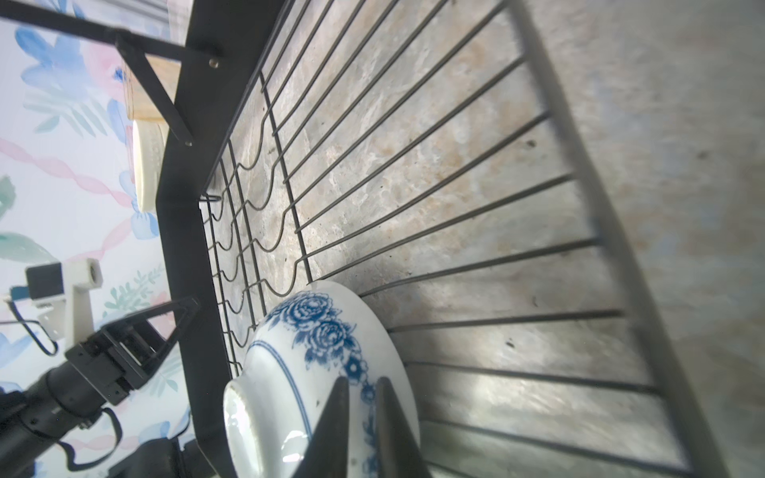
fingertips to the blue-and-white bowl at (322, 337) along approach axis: 2.2 centimeters
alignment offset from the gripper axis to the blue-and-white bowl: Left by 1.5 centimeters, then up by 0.2 centimeters
